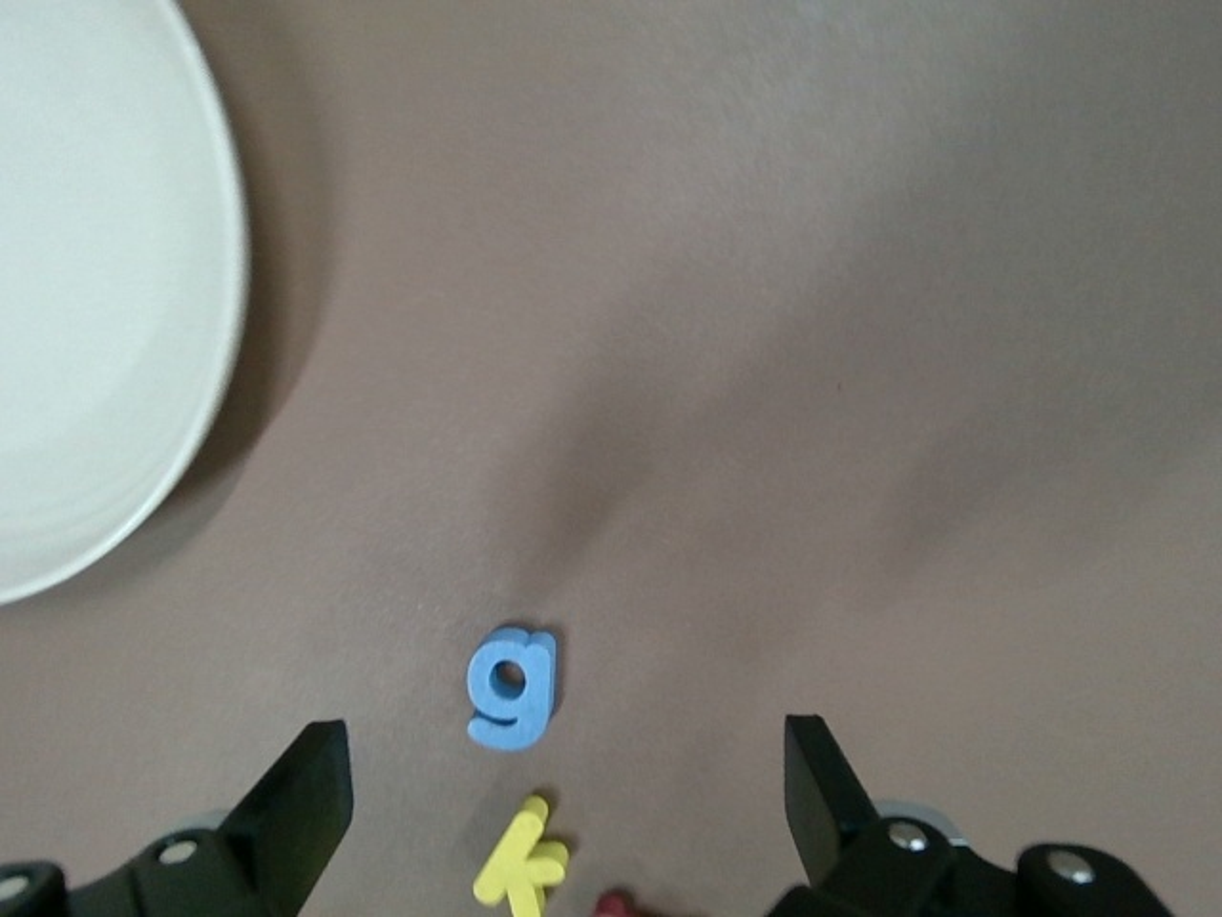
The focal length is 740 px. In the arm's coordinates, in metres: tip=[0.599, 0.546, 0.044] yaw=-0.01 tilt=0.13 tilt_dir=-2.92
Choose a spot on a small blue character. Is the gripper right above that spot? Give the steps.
Small blue character: pixel (510, 673)
Where the gripper would land: (595, 653)
Error right in the picture ≈ -0.025 m
Error up in the picture ≈ -0.007 m
Picture right, in the arm's axes = (cos(yaw), sin(yaw)) = (cos(-0.01), sin(-0.01)) = (1.000, -0.010)
Picture up, in the arm's axes = (-sin(yaw), cos(yaw)) = (0.010, 1.000)
Move = error right * picture right + error up * picture up = -0.025 * (1.000, -0.010) + (-0.007) * (0.010, 1.000) = (-0.025, -0.007) m
Target = tip + move = (0.599, 0.546) + (-0.025, -0.007) = (0.574, 0.539) m
Distance to move = sqrt((-0.025)^2 + (-0.007)^2) = 0.026 m
Lined up (within 0.02 m)? 0.026 >= 0.02, so no
